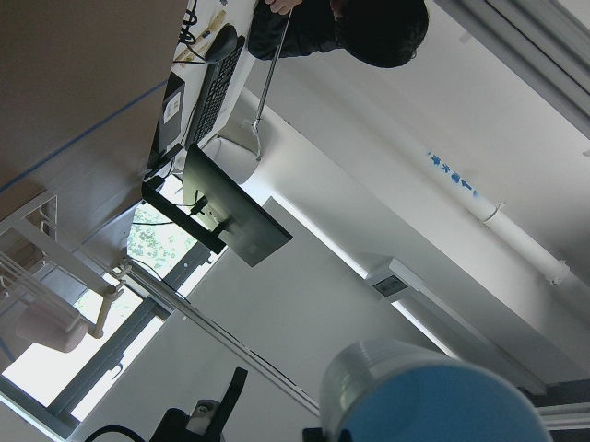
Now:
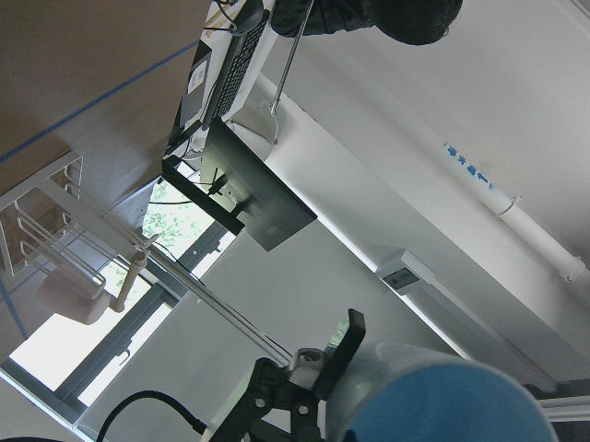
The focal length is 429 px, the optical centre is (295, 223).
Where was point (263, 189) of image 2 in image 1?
[240, 211]
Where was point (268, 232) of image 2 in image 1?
[250, 250]
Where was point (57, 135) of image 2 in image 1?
[32, 178]
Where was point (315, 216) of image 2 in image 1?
[291, 237]
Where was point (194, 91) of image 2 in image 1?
[171, 120]
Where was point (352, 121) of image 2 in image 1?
[337, 133]
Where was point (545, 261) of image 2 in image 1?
[530, 265]
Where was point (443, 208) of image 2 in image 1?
[429, 216]
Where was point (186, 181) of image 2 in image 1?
[167, 203]
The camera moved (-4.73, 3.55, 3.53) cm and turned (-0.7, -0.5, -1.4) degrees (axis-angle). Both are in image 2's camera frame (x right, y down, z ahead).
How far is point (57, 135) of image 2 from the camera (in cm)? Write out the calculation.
Match in image 1: (32, 178)
Lens distortion: small
With the camera's turn undone = (32, 178) rotated by (0.7, 0.5, 1.4) degrees = (38, 167)
Parallax in y = 167 - 135 = 32 px
Pixels from centre = 167 - 223 = -56 px
Depth = (focal length * move down - pixels from centre * move ahead) / parallax = (429 * 3.55 - (-56) * 3.53) / 32 = (1522.95 - (-197.68)) / 32 = 1720.63 / 32 = 53.8 cm
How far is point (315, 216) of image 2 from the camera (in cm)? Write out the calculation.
Match in image 1: (291, 237)
Lens distortion: small
With the camera's turn undone = (291, 237) rotated by (0.7, 0.5, 1.4) degrees = (294, 232)
Parallax in x = 294 - 315 = -21 px
Pixels from centre = 294 - 295 = -1 px
Depth = (focal length * move right - pixels from centre * move ahead) / parallax = (429 * (-4.73) - (-1) * 3.53) / (-21) = (-2029.17 - (-3.53)) / (-21) = -2025.64 / (-21) = 96.5 cm
